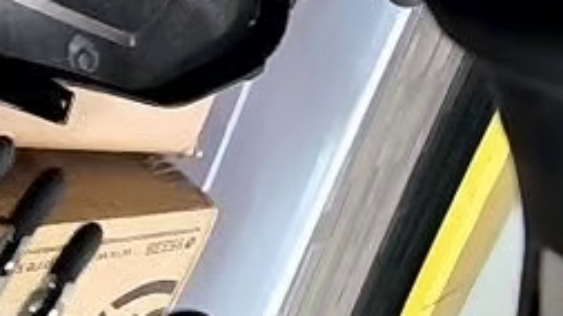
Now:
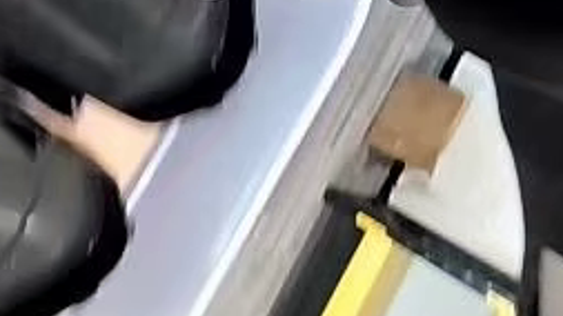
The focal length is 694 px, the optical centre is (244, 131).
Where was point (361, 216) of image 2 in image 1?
hidden
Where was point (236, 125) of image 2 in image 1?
out of view
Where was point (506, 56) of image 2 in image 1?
on the gripper
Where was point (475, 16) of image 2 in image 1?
on the gripper
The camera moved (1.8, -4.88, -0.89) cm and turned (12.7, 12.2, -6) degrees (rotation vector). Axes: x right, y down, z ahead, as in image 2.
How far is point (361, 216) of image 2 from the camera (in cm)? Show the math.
In image 1: hidden, so can't triangulate
Depth by eye ≈ 140.0 cm
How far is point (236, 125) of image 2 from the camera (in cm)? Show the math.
In image 1: out of view, so can't triangulate
Depth by eye ≈ 49.3 cm
